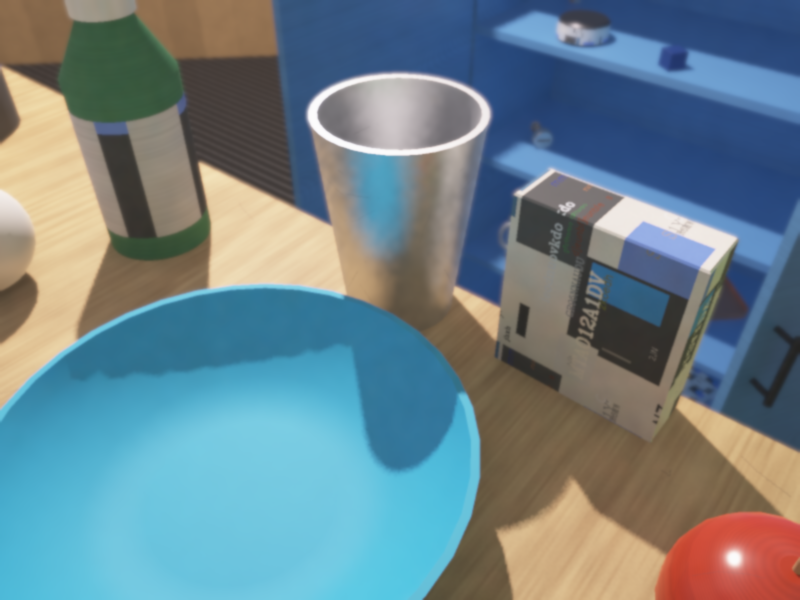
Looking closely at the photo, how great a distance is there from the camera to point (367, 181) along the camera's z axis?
0.907ft

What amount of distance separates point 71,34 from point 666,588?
13.03 inches

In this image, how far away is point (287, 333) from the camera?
12.20 inches

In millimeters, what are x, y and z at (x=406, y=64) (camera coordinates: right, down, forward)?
(11, -384, 1149)

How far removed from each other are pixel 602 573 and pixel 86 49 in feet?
1.011

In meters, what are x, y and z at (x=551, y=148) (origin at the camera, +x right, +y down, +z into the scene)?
(0.300, -0.300, 1.395)

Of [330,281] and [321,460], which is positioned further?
[330,281]

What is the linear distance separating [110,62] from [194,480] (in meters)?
0.192

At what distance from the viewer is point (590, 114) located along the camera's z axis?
151.0cm

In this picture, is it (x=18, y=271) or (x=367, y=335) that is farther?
(x=18, y=271)

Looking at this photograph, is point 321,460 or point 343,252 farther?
point 343,252

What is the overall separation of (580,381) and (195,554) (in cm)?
16.6

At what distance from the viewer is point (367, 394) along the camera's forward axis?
11.53 inches

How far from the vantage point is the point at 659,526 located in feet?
0.853

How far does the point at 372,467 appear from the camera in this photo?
0.898 feet

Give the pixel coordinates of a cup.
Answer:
(400, 192)

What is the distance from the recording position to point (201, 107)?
2.693 metres

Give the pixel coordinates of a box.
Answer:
(607, 298)

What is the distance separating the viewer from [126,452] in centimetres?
27.8
